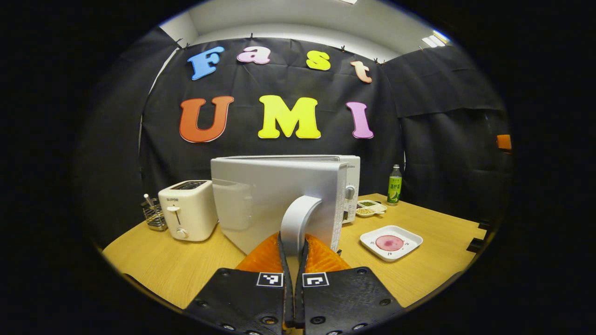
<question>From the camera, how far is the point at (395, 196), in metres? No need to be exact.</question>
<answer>0.57 metres</answer>
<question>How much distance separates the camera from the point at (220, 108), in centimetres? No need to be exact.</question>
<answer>70 centimetres</answer>
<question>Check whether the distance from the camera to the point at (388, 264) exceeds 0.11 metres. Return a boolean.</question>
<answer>true</answer>
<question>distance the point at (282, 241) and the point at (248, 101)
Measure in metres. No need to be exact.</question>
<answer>0.86 metres</answer>
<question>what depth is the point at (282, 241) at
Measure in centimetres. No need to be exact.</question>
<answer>12 centimetres</answer>
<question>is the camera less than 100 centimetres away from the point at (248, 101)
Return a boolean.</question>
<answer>true</answer>
